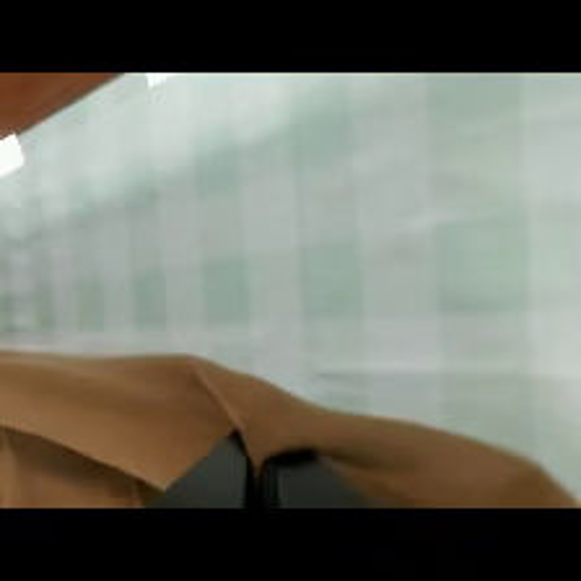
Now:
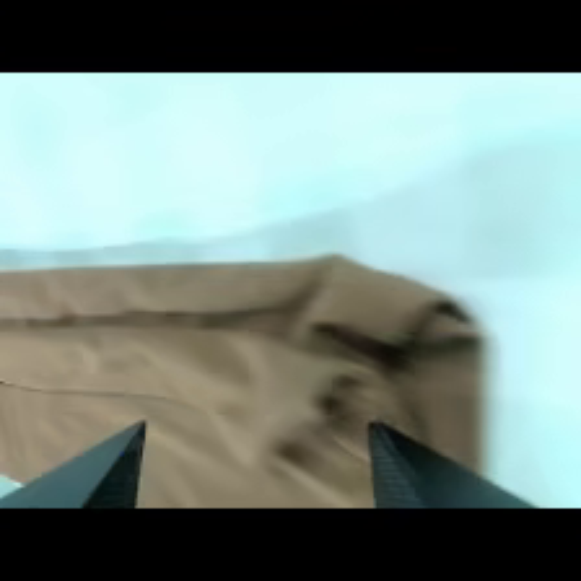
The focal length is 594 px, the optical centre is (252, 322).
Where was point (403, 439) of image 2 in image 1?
on the gripper
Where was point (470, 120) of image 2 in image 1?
out of view
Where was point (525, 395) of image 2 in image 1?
out of view
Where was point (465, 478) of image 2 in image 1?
on the gripper
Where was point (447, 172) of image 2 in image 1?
out of view
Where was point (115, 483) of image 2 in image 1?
on the gripper
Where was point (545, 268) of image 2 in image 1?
out of view
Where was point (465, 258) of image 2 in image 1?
out of view
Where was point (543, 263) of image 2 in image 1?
out of view
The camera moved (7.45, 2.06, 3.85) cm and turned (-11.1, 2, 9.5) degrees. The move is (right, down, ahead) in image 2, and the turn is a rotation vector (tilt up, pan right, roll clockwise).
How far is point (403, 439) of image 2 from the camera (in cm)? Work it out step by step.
Same point in image 1: it moves with the camera, so can't triangulate
Estimated depth ≈ 17.8 cm
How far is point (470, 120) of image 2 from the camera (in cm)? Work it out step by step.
Same point in image 1: out of view, so can't triangulate
Estimated depth ≈ 16.8 cm
